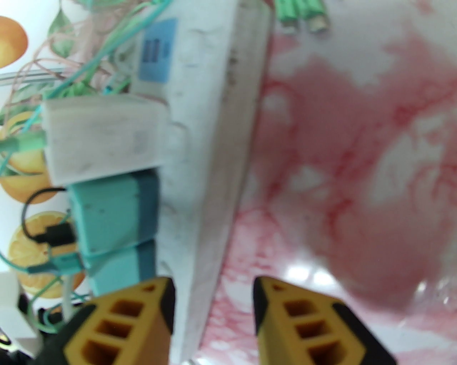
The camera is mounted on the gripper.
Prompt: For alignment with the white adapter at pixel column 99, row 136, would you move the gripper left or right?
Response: left

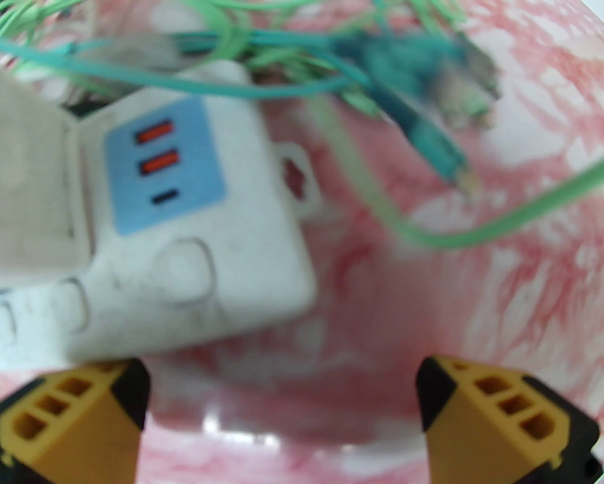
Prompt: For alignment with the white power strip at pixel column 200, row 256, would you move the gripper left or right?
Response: left

